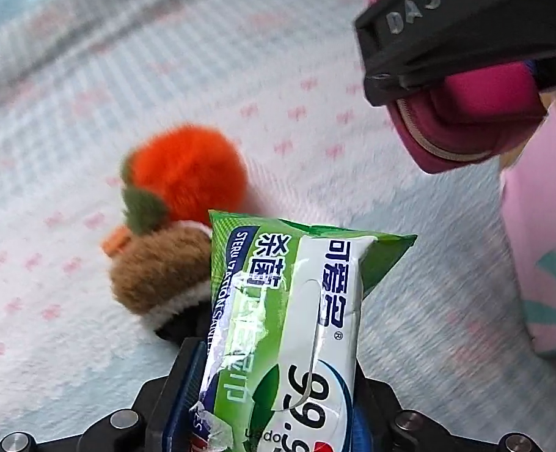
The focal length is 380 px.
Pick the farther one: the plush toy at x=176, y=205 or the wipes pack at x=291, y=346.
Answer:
The farther one is the plush toy.
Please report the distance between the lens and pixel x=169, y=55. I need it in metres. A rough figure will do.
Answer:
About 0.35 m.
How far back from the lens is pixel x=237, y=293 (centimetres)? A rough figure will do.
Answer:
It's 9 cm away.
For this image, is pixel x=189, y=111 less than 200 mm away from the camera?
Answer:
No.
